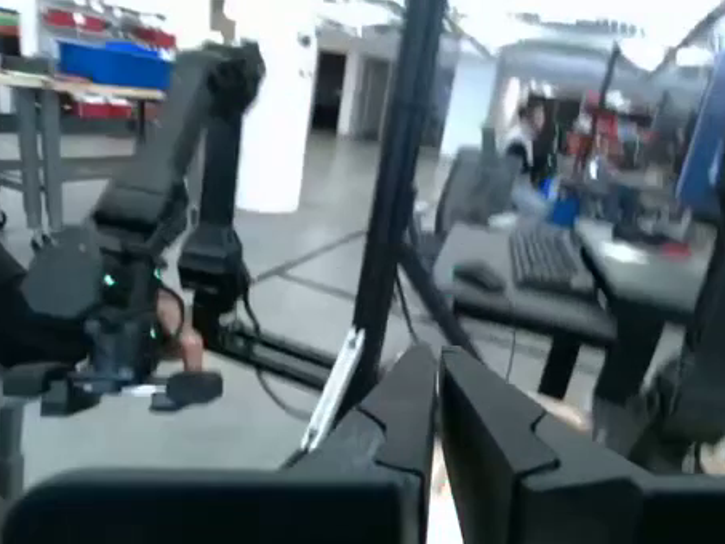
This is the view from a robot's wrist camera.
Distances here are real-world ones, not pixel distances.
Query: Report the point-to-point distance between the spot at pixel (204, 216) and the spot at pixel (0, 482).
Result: 565 millimeters
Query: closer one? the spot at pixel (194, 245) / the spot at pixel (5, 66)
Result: the spot at pixel (194, 245)
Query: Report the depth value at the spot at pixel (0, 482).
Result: 840 millimeters
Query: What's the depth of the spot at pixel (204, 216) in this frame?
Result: 696 millimeters
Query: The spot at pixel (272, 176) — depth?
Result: 4386 millimeters
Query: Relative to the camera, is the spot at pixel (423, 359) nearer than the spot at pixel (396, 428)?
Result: no
